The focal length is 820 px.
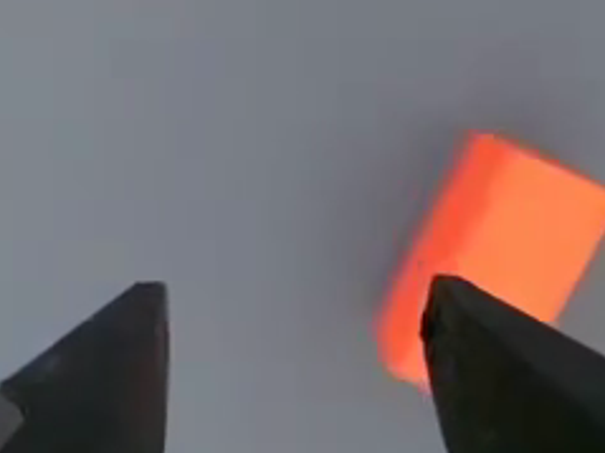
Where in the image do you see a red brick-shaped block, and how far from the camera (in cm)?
(497,251), 20.5 cm

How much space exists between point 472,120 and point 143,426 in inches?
6.33

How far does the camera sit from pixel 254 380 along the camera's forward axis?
0.798 ft

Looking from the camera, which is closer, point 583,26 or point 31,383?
point 31,383

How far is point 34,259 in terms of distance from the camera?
0.740 feet

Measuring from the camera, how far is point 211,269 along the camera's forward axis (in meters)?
0.232

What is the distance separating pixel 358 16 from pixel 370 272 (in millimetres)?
71

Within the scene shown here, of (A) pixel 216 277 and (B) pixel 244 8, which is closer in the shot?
(B) pixel 244 8

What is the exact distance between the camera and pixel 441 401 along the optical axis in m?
0.102

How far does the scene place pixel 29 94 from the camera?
212mm

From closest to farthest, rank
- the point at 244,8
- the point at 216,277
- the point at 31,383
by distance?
1. the point at 31,383
2. the point at 244,8
3. the point at 216,277

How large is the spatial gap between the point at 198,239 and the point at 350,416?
0.071m

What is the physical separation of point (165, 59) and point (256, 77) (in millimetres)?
25

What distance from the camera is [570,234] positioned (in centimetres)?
20.3

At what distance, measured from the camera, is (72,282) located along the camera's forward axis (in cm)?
22.9

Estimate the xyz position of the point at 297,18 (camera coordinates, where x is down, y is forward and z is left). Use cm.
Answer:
(-5.4, 21.3, 0.2)

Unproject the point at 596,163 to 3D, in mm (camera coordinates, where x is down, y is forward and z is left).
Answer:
(-18, 233, -80)

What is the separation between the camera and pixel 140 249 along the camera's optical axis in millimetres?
228
